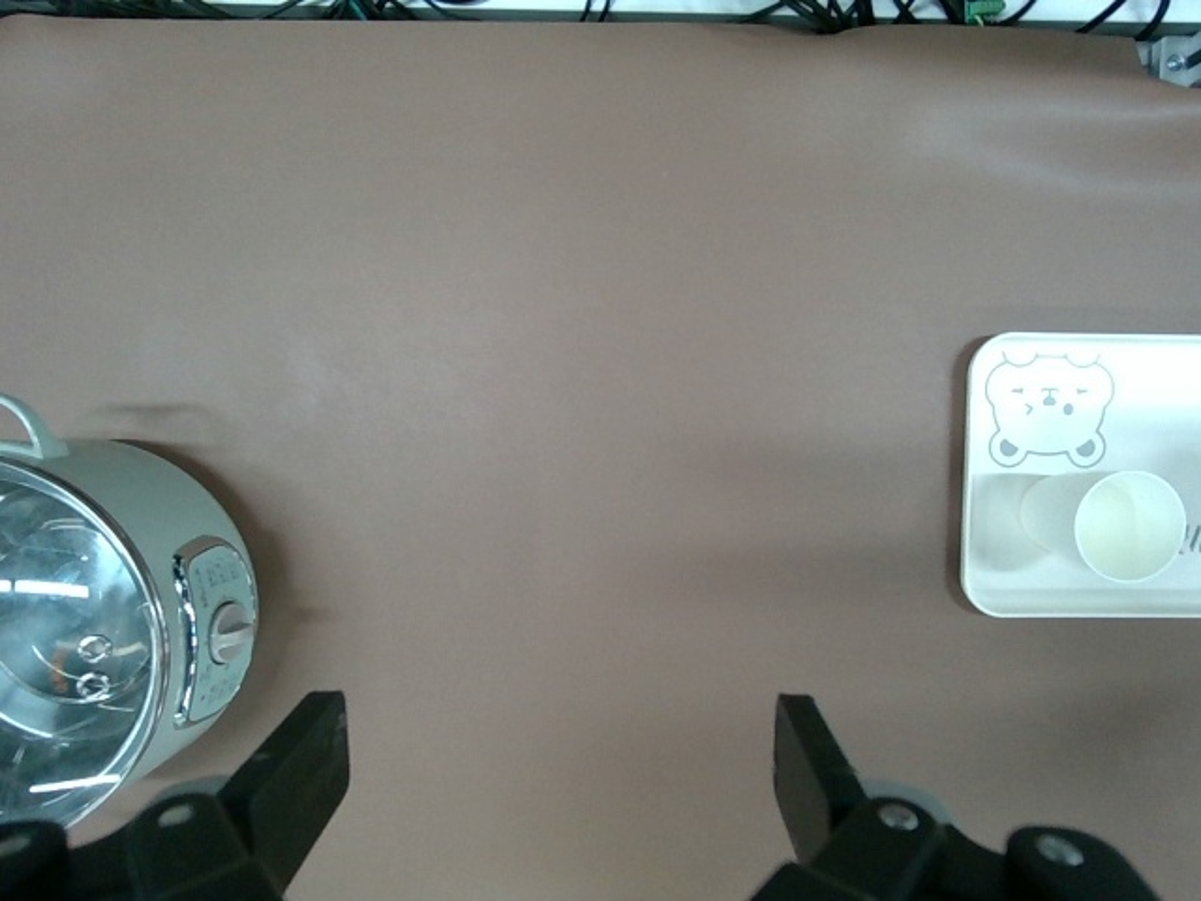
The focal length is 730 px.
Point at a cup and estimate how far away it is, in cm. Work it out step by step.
Position in the image: (1115, 520)
Edge pixels: (1103, 473), (1103, 577)
Size in pixels = 577 − 473 = 104 px
Physical size ≈ 7.0 cm
Depth = focal length × physical size / size in pixels = 730 × 7.0 / 104 = 49.1 cm
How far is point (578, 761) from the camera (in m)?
0.577
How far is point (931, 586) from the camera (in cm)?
57.5
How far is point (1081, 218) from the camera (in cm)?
56.3
